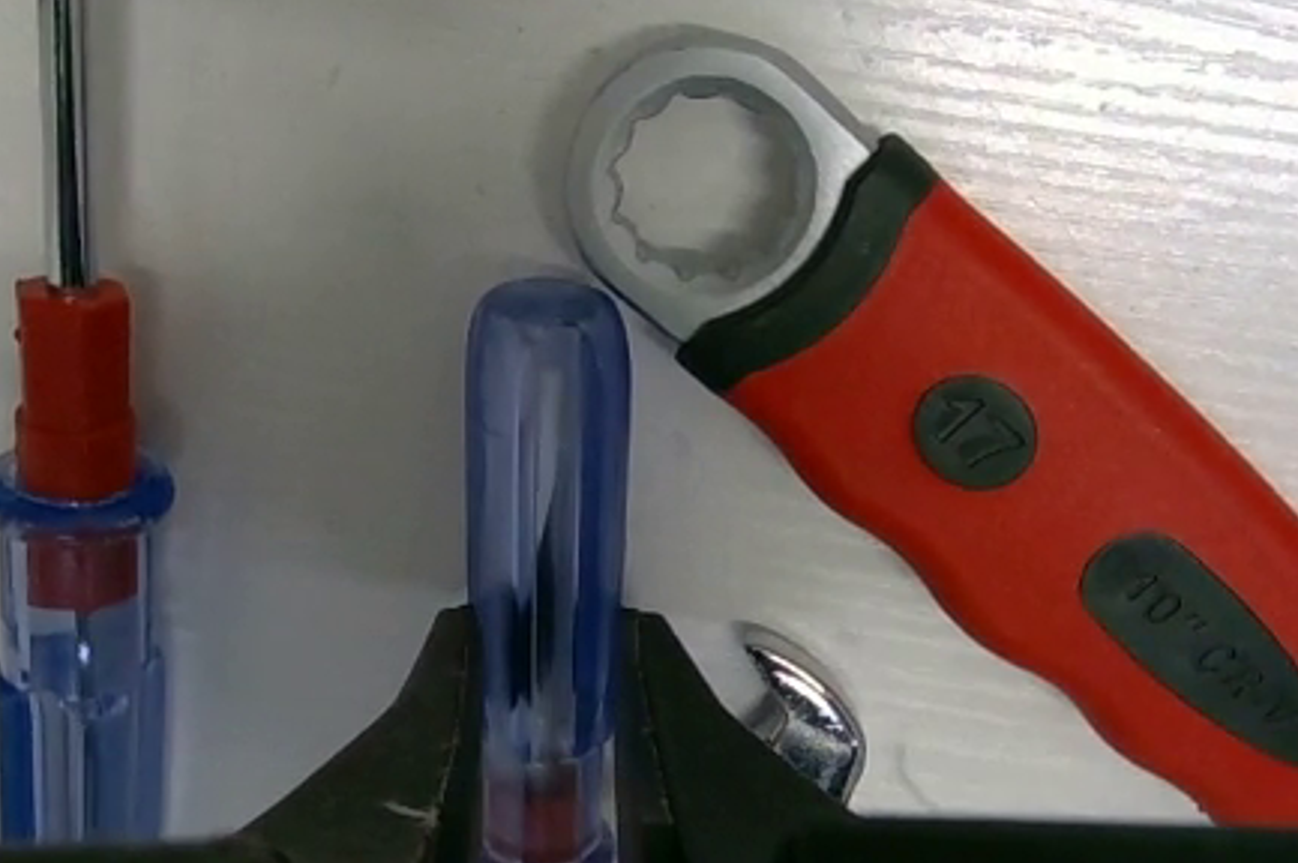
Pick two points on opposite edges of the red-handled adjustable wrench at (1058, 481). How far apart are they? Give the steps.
Real span: about 3.4 cm
Edge pixels: (943, 605), (1156, 376)
Span in pixels = sqrt((1156 - 943)^2 + (605 - 376)^2) = 313 px
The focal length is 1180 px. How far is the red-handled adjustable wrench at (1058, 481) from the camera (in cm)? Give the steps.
Depth = focal length * real span / span in pixels = 1180 * 3.4 / 313 = 12.8 cm
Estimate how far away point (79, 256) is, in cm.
14.2
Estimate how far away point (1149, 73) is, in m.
0.126
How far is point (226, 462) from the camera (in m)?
0.157
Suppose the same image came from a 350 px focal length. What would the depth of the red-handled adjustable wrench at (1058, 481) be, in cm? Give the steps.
Depth = focal length * real span / span in pixels = 350 * 3.4 / 313 = 3.8 cm
